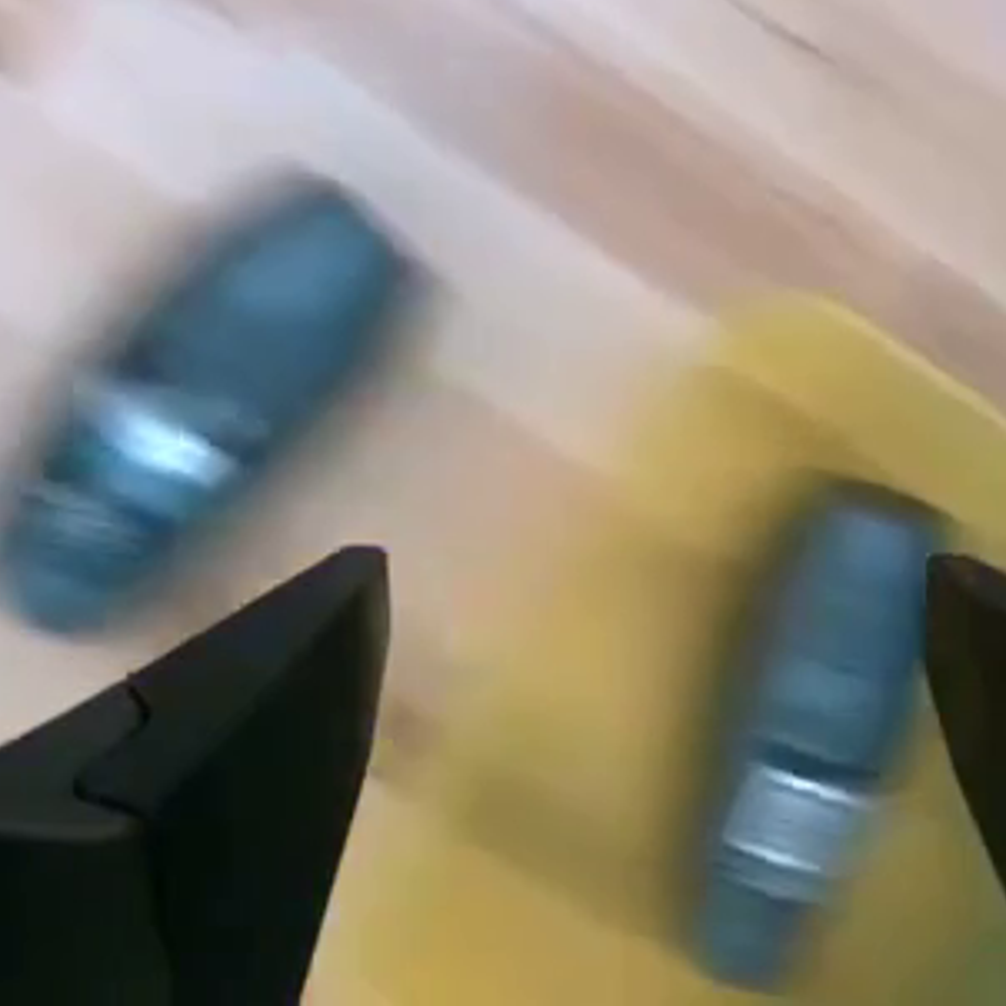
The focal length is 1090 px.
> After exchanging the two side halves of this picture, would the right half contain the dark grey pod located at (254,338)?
yes
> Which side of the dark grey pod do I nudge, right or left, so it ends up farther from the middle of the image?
right
